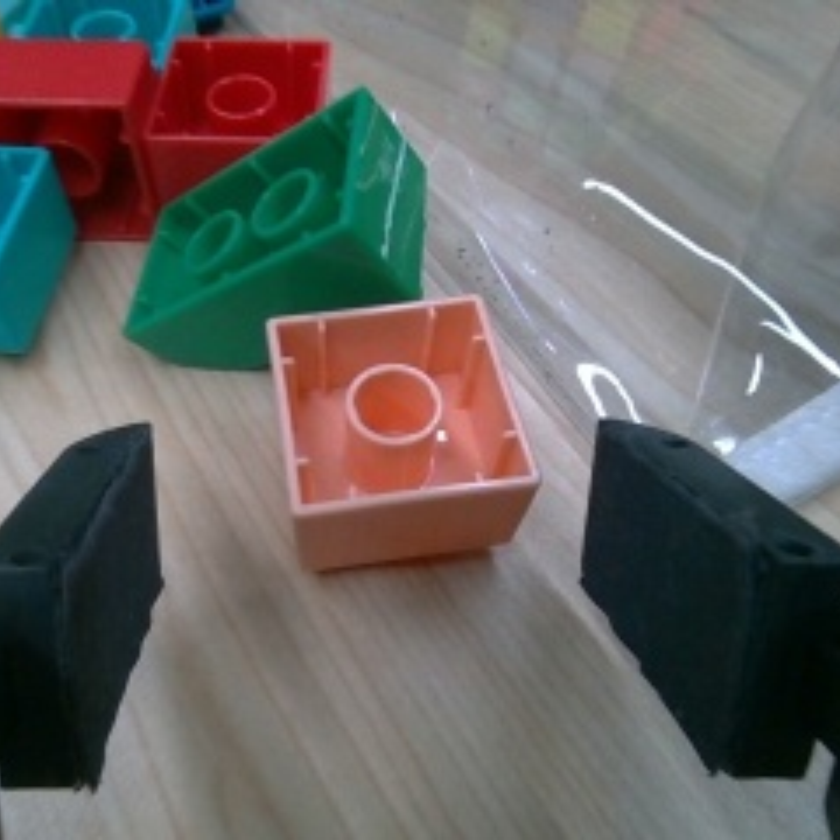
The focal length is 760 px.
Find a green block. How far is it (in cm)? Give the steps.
Position in the image: (288, 239)
Edges: (143, 345), (425, 168)
Span in pixels = √((425 - 143)² + (345 - 168)²) = 333 px
Actual span ≈ 5.6 cm
Depth = focal length · actual span / span in pixels = 760 · 5.6 / 333 = 12.8 cm
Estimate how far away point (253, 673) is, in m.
0.107
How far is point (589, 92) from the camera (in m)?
0.174
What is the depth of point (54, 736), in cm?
6.5
